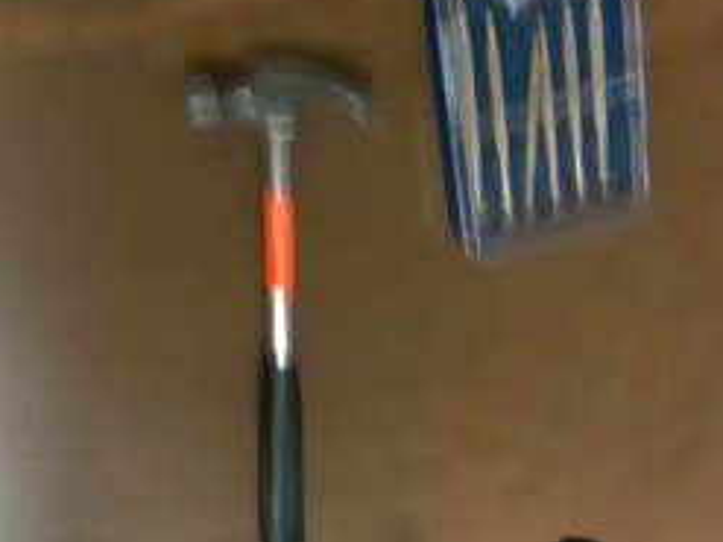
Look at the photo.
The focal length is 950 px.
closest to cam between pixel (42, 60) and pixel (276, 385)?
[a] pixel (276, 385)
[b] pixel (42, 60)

b

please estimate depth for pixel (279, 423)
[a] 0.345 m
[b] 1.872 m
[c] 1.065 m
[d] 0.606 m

a

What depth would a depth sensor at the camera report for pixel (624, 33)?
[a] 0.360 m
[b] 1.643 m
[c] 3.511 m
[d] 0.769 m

a

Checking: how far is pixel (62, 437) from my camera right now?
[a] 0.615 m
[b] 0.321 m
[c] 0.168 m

b

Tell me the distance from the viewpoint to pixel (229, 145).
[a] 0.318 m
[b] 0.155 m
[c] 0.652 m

a

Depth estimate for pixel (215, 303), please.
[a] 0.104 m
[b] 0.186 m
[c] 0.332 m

c

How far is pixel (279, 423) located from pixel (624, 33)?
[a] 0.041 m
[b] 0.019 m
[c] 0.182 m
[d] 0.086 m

c

